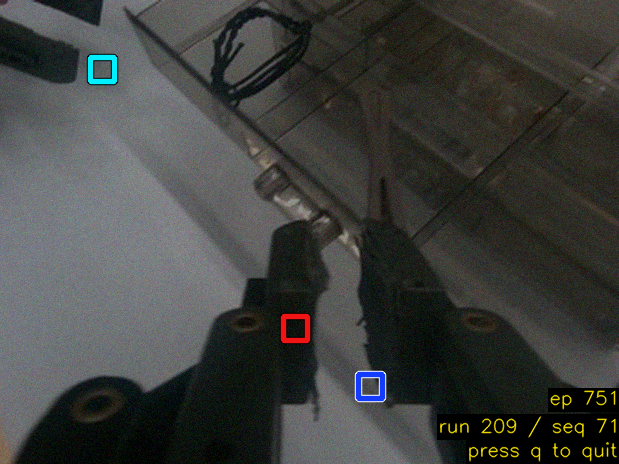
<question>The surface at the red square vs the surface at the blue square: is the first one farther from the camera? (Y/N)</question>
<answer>N</answer>
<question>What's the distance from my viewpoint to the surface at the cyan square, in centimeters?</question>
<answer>29.7 centimeters</answer>
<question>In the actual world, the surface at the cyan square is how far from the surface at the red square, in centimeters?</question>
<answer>29.8 centimeters</answer>
